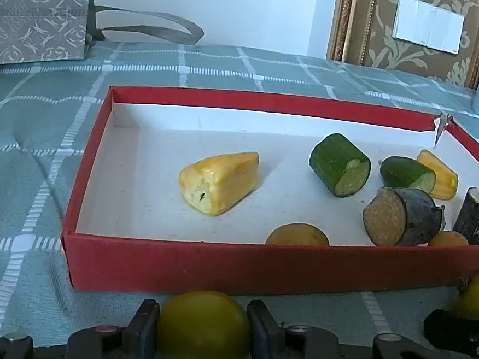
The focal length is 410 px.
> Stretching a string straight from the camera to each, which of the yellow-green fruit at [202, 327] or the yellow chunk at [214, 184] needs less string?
the yellow-green fruit
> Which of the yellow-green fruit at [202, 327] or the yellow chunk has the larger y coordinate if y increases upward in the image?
the yellow chunk
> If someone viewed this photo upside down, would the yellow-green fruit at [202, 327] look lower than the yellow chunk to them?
no
